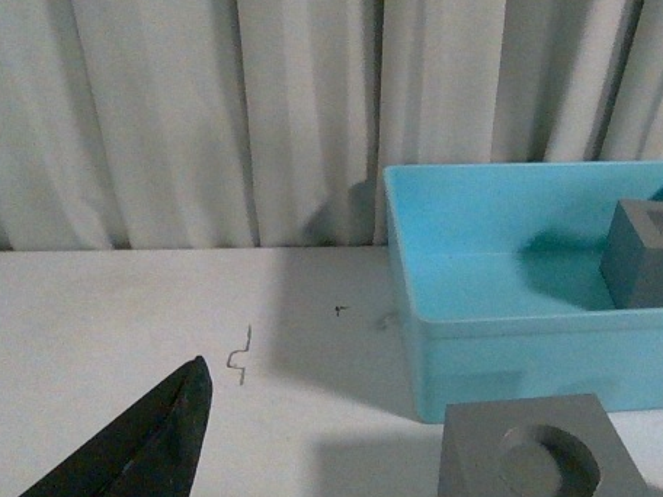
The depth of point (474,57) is 50.0 cm.
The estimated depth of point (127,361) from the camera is 49.6 cm.
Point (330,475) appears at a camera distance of 38.6 cm.
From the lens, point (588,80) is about 52.2 cm away.
